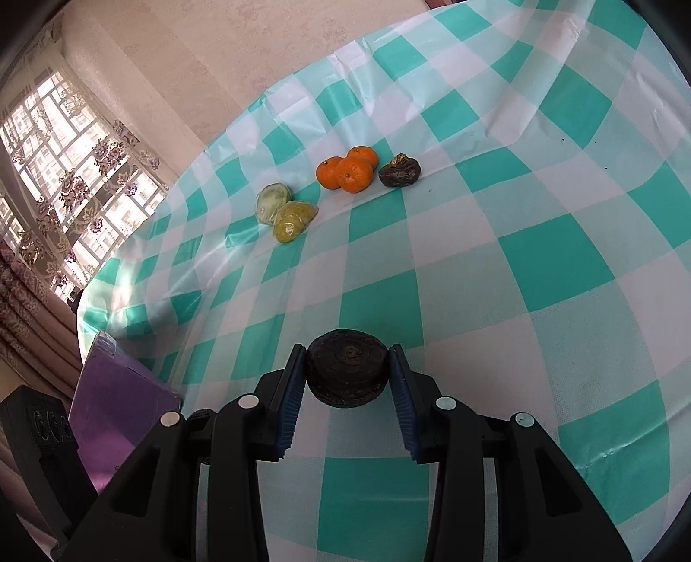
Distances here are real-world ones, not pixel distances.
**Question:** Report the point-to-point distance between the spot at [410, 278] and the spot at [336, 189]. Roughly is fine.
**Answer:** 209 mm

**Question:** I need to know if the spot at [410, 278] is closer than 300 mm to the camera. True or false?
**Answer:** True

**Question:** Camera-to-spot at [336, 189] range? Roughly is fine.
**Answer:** 329 mm

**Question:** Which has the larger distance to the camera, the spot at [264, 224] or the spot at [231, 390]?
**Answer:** The spot at [264, 224]

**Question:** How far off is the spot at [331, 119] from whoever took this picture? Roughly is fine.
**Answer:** 323 mm

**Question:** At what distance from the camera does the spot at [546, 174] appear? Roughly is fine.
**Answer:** 147 mm

